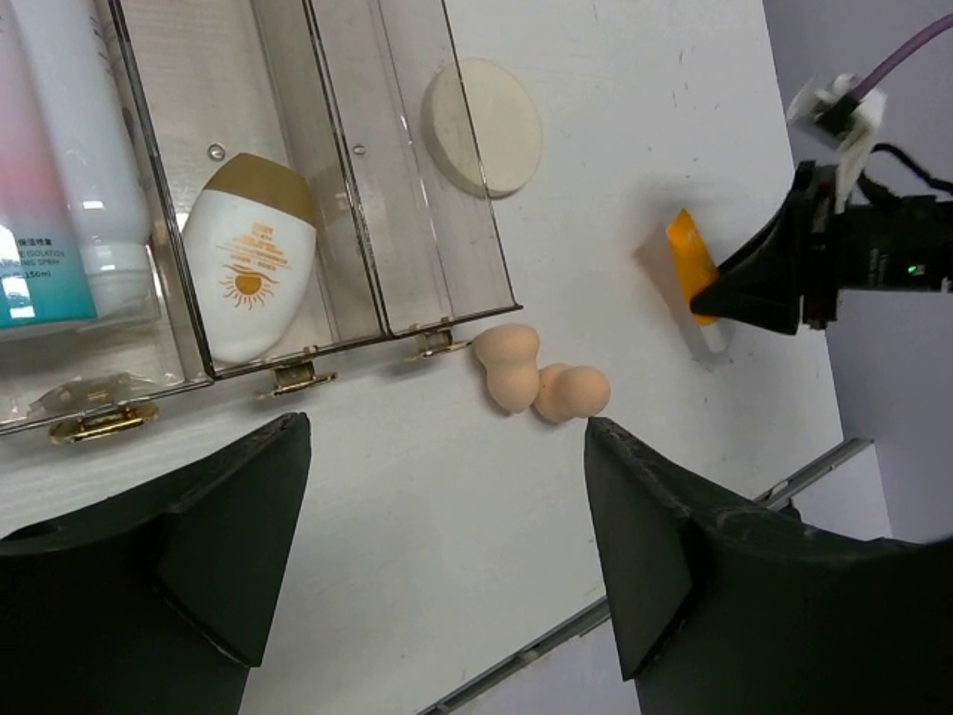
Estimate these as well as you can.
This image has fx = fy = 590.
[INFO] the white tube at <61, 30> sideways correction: Left 15 centimeters
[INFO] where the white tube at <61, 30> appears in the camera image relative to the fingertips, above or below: Above
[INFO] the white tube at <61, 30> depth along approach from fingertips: 16 centimeters
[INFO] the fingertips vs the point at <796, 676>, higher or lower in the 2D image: Higher
